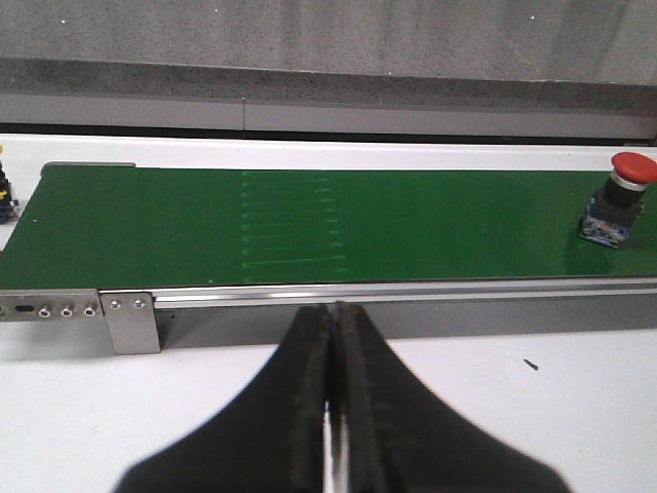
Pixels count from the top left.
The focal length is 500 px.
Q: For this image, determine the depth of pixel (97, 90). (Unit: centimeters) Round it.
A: 58 cm
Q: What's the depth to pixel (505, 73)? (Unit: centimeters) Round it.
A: 64 cm
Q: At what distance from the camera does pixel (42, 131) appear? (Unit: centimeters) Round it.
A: 61 cm
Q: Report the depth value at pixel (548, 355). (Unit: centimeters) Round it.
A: 43 cm
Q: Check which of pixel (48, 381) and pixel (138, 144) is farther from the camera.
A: pixel (138, 144)
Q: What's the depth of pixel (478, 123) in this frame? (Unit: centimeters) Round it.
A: 67 cm
